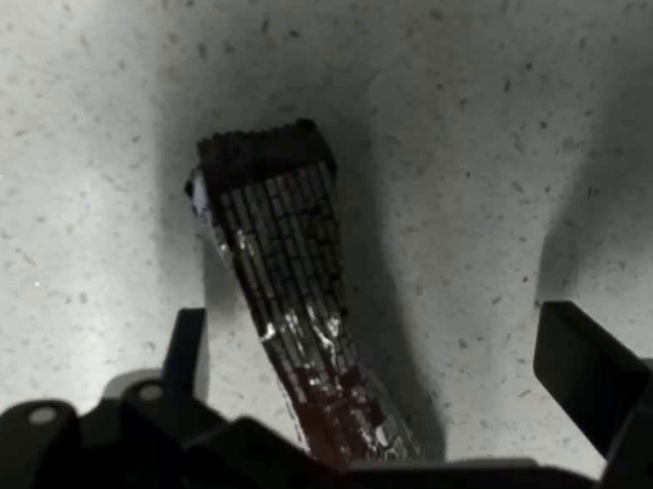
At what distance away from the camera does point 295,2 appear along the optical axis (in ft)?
0.486

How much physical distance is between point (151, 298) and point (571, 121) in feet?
0.395

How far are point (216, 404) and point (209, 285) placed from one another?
1.50 inches

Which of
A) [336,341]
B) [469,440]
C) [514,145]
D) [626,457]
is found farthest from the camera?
[469,440]

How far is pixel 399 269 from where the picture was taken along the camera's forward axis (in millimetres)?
173

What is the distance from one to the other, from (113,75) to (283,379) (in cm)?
8.6

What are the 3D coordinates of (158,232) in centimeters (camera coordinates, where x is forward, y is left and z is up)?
(16.1, 4.5, 0.3)

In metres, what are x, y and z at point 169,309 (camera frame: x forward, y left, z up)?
(0.168, 0.044, -0.018)

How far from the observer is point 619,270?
0.181 metres

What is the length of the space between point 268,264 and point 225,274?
3.3cm

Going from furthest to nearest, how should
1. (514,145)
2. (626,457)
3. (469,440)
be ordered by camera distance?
(469,440), (514,145), (626,457)

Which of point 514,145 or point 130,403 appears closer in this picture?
point 130,403

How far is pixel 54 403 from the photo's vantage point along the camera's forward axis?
10.4 centimetres

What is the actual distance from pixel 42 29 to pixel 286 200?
0.240ft

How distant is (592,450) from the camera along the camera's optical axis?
0.199 meters

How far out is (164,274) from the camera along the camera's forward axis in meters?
0.165

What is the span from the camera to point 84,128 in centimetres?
15.1

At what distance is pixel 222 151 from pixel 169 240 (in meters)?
0.036

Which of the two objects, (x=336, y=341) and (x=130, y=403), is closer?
(x=130, y=403)

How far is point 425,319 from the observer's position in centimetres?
17.8

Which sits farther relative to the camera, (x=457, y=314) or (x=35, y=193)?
(x=457, y=314)

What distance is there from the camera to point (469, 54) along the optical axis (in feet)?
0.516

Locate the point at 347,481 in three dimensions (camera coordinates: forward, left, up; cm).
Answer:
(8.1, -0.3, -3.2)
